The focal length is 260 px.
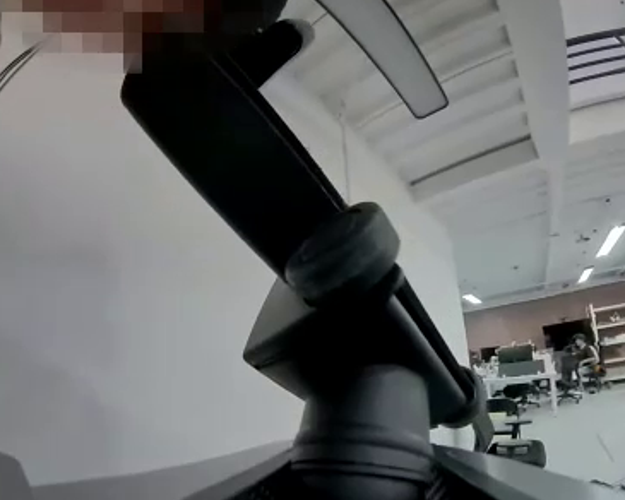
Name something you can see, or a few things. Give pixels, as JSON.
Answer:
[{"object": "black nozzle", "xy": [348, 447]}]

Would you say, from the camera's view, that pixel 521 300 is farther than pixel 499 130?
Yes

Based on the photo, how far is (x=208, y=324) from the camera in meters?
0.696

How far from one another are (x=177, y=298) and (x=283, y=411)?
46.4 cm

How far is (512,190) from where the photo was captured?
231.3 centimetres

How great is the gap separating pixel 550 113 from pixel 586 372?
5.941m

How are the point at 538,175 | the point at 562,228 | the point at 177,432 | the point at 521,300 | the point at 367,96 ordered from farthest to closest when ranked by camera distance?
the point at 521,300, the point at 562,228, the point at 538,175, the point at 367,96, the point at 177,432

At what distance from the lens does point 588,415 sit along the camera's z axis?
80.26 inches

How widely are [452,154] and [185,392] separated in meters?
2.377

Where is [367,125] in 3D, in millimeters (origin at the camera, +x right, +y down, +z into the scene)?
(359, -903, 1839)

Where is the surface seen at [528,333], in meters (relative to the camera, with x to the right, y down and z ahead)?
(5.126, 1.748, 4.622)

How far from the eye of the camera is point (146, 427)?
47.7 centimetres

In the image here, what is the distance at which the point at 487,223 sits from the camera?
2.922m

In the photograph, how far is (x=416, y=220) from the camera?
2.292 meters

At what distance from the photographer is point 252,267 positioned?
87.9 centimetres

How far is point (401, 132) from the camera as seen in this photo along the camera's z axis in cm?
187.0

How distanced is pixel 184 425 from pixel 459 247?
3952 millimetres

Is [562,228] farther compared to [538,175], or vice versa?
[562,228]
